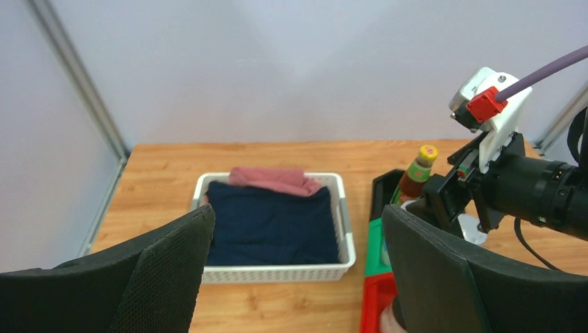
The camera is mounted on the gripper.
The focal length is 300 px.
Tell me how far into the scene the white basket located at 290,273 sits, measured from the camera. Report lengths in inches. about 20.5 in
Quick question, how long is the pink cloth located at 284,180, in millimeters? about 190 mm
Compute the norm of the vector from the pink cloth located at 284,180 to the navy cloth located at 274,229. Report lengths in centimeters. about 10.3 cm
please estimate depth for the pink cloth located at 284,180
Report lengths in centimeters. about 61.8 cm
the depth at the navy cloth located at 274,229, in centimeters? about 57.3 cm
